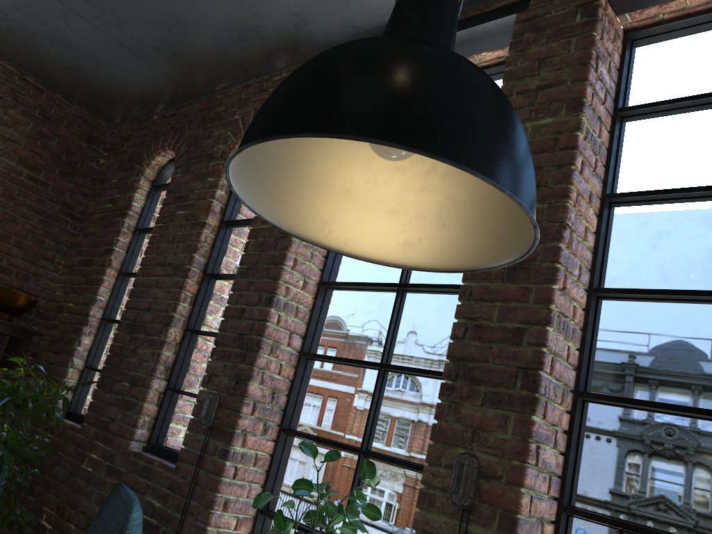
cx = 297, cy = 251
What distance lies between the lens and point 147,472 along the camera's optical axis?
279cm

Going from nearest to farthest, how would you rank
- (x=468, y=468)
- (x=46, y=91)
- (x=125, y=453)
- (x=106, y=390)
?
1. (x=468, y=468)
2. (x=125, y=453)
3. (x=106, y=390)
4. (x=46, y=91)

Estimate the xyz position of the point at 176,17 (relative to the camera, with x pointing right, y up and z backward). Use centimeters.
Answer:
(-63, 121, -317)

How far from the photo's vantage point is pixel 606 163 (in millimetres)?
2131

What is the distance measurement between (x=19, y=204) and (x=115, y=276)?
2.99ft

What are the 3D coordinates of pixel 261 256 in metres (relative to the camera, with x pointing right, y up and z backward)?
(-0.17, -0.02, -2.85)

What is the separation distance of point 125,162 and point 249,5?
5.91 ft

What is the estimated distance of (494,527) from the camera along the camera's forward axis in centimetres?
168

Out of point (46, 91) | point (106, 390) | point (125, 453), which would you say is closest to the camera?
point (125, 453)

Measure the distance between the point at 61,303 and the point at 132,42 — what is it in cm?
180

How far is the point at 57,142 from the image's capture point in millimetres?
4377

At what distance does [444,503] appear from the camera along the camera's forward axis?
179cm

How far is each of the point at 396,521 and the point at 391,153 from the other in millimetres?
1606

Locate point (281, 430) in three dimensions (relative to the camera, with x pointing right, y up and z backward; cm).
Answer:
(-7, -78, -267)

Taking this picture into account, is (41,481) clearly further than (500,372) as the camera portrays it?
Yes

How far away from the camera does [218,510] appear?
2446 millimetres

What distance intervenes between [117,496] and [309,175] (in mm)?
1869

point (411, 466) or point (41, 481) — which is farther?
point (41, 481)

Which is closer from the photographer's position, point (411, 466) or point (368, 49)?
point (368, 49)

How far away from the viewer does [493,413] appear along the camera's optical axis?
70.7 inches

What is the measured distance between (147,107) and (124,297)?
1.36m

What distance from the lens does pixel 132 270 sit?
393cm

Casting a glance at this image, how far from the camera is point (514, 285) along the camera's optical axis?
75.8 inches
